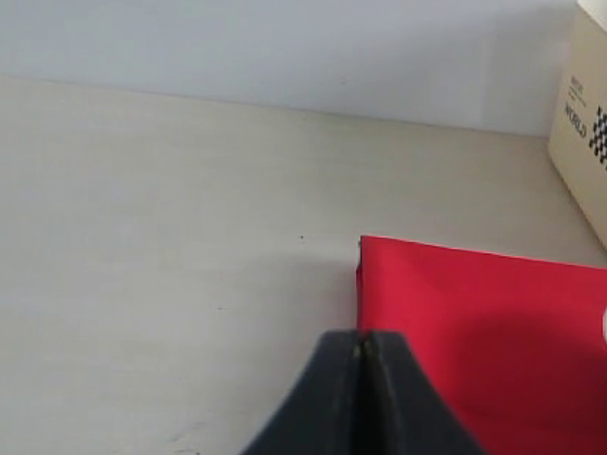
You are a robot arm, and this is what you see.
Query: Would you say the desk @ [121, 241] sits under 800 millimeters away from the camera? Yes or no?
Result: Yes.
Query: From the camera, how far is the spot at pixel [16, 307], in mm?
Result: Approximately 404 millimeters.
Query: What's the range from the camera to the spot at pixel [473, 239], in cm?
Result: About 47 centimeters.
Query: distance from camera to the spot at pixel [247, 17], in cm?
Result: Around 60 centimeters.
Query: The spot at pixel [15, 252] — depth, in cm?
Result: 45 centimeters.
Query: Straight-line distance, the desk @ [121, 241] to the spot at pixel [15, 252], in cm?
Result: About 6 centimeters, straight-line.
